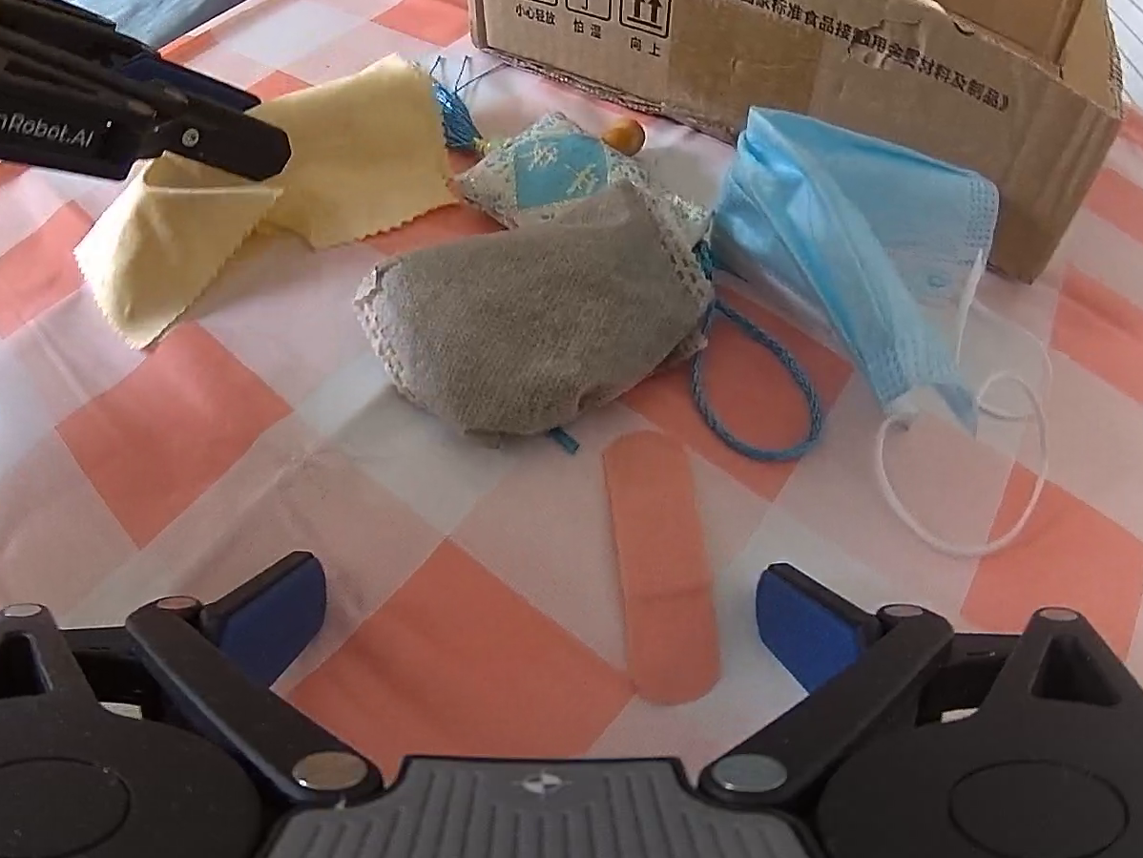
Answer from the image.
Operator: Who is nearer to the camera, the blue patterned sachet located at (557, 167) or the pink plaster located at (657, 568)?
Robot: the pink plaster
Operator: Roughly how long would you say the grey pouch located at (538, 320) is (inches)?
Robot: ~3.4 inches
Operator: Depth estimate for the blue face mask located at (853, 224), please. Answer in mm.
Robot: ~149 millimeters
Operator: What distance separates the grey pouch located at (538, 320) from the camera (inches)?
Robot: ~6.7 inches
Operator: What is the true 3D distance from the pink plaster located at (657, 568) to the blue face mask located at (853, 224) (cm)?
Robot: ~9.0 centimeters
